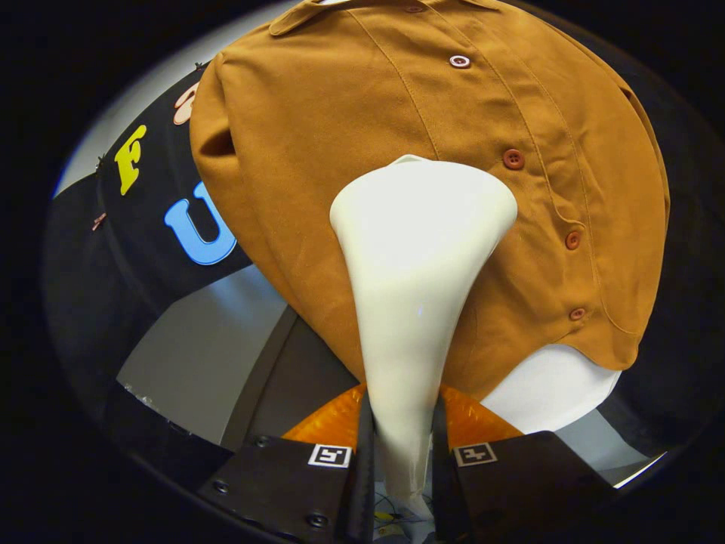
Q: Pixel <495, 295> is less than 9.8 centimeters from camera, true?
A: no
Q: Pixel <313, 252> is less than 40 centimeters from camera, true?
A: yes
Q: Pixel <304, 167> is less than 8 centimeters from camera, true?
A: no
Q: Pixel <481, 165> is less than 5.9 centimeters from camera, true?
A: no
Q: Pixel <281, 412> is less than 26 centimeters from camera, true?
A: yes
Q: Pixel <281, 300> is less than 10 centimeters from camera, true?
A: no
